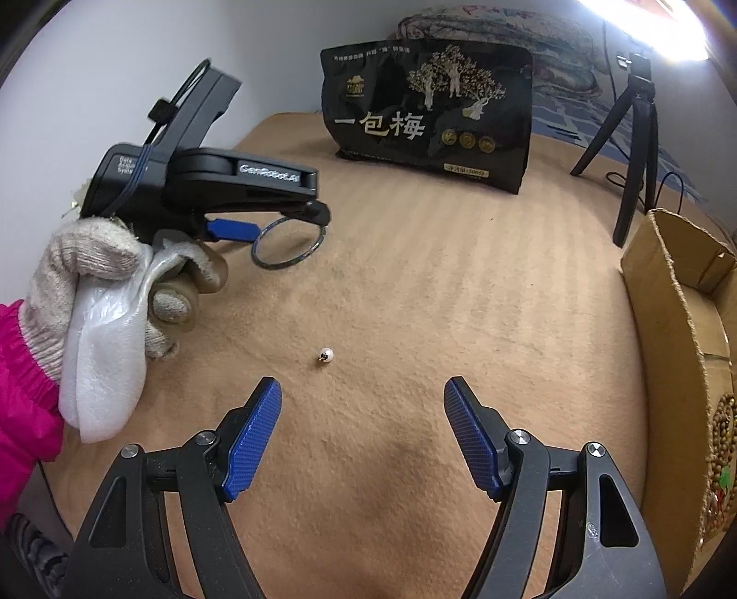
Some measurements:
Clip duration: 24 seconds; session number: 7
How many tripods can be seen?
One

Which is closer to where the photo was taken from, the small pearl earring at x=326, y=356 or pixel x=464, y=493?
pixel x=464, y=493

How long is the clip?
24 seconds

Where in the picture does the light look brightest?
At the top right

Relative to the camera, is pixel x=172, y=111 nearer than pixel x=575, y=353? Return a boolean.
true

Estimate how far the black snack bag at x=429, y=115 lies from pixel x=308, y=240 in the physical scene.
approx. 175 mm

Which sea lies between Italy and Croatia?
The Adriatic Sea lies between Italy and Croatia.

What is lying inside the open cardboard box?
Some strings of brownish beads are lying in the cardboard box.

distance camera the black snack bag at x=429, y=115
approx. 232 mm

